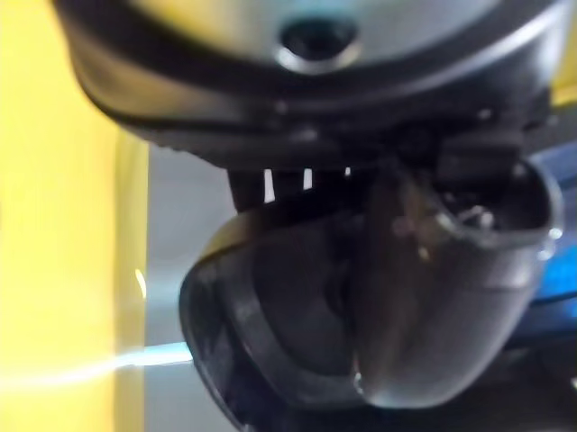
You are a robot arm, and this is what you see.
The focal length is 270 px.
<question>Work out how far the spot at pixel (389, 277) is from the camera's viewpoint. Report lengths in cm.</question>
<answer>6.0 centimetres.</answer>
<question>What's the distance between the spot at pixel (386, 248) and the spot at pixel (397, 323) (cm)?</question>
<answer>1.7 centimetres.</answer>
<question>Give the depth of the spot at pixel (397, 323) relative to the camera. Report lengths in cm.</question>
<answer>6.0 centimetres.</answer>
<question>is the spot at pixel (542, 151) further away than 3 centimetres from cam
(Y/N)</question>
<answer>Y.</answer>
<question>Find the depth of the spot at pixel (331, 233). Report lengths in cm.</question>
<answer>8.0 centimetres.</answer>
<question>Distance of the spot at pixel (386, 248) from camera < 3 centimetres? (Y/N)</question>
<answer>N.</answer>
